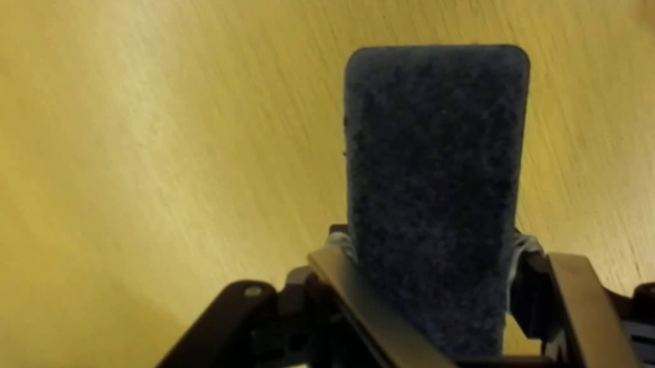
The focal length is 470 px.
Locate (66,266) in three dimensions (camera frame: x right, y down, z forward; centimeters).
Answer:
(-21.0, 6.7, 38.1)

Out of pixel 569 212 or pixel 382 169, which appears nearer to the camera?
pixel 382 169

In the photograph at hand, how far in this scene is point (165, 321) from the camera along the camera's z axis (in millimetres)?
374

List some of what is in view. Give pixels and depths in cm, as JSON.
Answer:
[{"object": "dark gray felt block", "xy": [437, 153], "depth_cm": 14.0}, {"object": "counter", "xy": [150, 147], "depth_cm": 33.4}]

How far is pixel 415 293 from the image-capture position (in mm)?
156

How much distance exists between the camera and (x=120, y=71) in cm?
32.4

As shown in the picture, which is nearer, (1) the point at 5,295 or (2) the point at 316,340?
(2) the point at 316,340

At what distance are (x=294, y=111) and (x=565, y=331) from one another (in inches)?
9.02

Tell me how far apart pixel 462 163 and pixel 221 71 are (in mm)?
212

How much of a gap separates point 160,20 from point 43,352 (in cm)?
30.6

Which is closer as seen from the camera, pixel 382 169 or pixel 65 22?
pixel 382 169

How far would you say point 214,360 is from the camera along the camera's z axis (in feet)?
0.289

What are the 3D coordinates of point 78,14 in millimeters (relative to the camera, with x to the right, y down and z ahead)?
(-167, -114, 320)

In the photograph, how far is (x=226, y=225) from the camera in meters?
0.338

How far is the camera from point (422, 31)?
0.275m

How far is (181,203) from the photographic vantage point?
341 millimetres

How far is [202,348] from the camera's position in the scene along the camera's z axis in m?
0.091

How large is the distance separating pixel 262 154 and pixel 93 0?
0.150m
